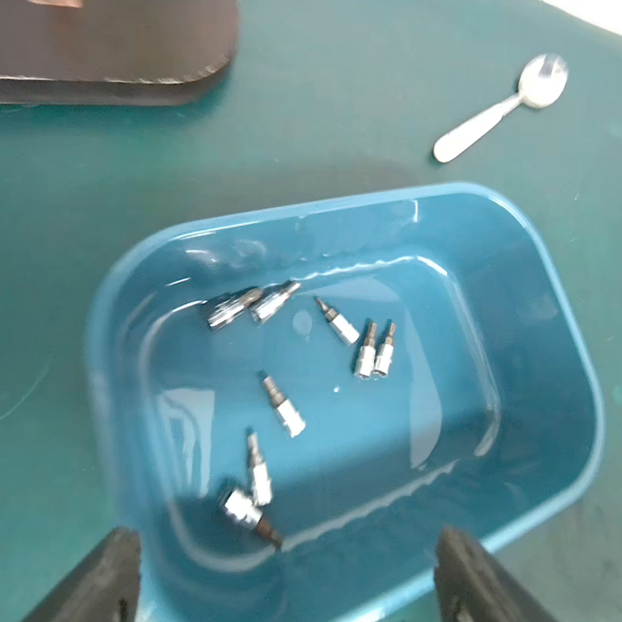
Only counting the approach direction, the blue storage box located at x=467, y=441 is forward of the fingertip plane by 134 mm.
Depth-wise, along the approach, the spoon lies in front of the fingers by 348 mm.
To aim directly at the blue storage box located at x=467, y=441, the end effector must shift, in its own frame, down.
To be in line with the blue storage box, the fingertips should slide 113 mm right.
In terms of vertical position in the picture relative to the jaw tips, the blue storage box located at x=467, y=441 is further up.
